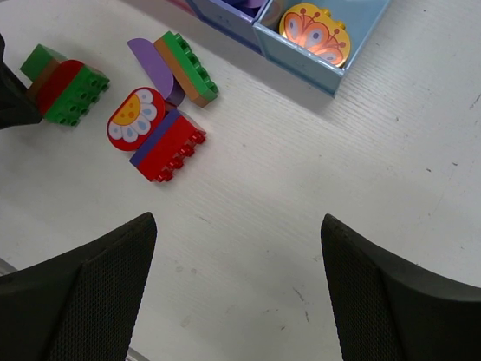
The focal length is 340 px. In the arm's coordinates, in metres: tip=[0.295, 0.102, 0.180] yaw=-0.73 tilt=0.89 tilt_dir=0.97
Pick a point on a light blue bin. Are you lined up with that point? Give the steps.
Light blue bin: at (358, 1)
Spot straight below the gripper: (273, 200)
Gap right in the image ~ 0.074 m
Gap up in the image ~ 0.176 m
Image right, in the arm's axes = (cos(yaw), sin(yaw)) = (cos(-0.73), sin(-0.73)) = (0.745, -0.667)
Image up, in the arm's axes = (-sin(yaw), cos(yaw)) = (0.667, 0.745)
Move = gap right * image right + gap up * image up = 0.074 * (0.745, -0.667) + 0.176 * (0.667, 0.745) = (0.173, 0.082) m
Target = tip + move = (0.295, 0.102) + (0.173, 0.082) = (0.468, 0.184) m
Length of the move = sqrt(0.173**2 + 0.082**2) = 0.191 m
Lined up (within 0.02 m)? 0.191 >= 0.02, so no
